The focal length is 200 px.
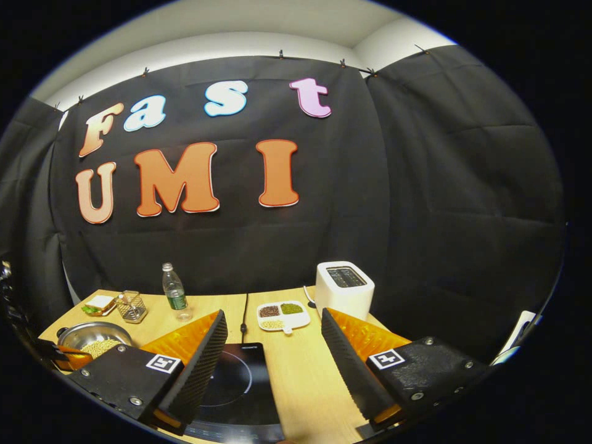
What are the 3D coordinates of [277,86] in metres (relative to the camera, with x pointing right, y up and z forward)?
(-0.058, 0.712, 0.705)

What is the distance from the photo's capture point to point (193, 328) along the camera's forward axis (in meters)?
0.10

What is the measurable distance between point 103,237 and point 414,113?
62.13 inches

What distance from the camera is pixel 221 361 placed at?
296mm

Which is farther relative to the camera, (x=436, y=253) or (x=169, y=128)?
(x=436, y=253)

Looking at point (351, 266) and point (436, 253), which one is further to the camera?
point (436, 253)

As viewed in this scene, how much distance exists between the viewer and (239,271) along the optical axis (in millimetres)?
768

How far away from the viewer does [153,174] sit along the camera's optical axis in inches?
23.99

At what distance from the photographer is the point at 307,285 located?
854 millimetres

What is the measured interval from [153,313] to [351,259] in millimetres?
880

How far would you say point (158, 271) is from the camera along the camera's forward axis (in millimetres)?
672

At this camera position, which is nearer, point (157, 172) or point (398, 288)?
point (157, 172)

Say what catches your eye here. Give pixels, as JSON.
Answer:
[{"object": "pot", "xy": [90, 336]}, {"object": "cooktop", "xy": [235, 382]}]

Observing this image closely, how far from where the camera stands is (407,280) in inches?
31.15

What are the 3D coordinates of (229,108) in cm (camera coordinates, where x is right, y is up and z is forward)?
(-26.0, 55.2, 67.1)

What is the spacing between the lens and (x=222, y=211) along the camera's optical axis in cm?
72.0

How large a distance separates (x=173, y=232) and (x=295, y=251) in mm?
511

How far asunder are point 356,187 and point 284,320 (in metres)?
0.67
